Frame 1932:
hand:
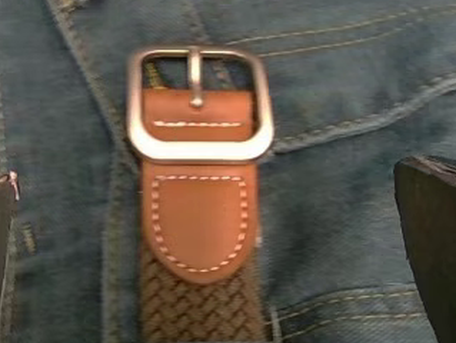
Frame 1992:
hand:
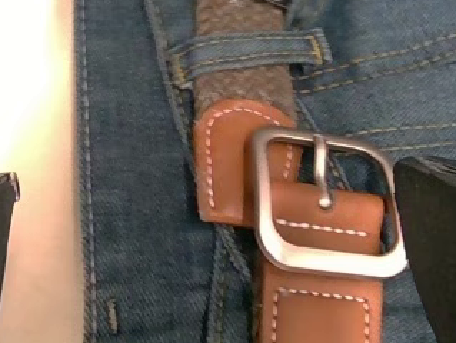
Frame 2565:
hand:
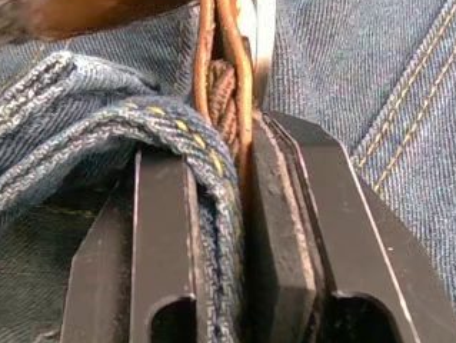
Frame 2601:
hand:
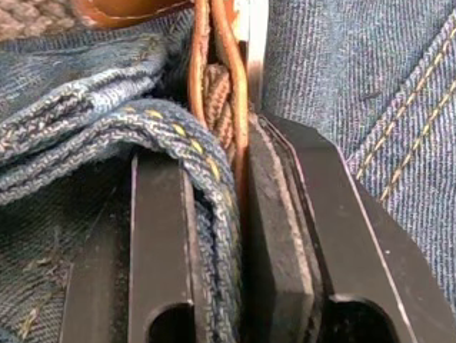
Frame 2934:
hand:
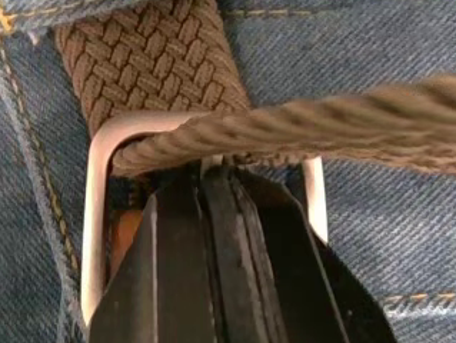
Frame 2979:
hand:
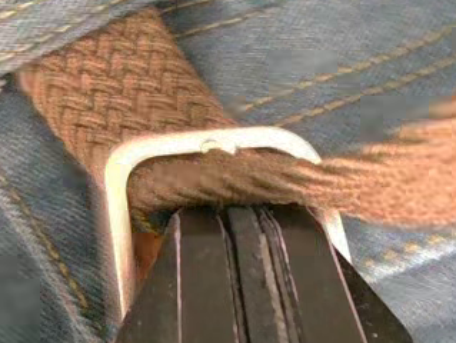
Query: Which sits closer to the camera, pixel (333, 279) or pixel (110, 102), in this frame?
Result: Pixel (333, 279)
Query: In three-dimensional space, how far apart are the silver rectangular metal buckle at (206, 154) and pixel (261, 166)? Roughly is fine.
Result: ~1 cm
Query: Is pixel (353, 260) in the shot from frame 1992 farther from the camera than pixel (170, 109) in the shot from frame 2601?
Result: Yes
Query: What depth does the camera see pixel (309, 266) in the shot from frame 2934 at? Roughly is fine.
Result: ~7 cm
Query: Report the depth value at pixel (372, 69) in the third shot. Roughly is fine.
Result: ~11 cm
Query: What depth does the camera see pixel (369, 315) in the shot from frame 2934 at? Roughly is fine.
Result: ~6 cm
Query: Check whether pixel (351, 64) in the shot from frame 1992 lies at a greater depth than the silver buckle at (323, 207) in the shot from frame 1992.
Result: Yes
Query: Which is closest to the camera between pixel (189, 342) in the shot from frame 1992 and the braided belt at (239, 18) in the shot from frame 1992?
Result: Pixel (189, 342) in the shot from frame 1992
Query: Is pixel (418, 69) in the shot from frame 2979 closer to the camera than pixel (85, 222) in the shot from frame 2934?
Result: No
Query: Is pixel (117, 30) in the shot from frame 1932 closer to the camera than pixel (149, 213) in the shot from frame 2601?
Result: No
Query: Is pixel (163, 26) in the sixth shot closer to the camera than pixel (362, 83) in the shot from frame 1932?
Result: Yes
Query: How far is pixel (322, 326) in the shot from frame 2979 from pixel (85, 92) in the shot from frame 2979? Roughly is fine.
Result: ~6 cm
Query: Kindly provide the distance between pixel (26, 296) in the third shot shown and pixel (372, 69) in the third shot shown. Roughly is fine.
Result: ~8 cm
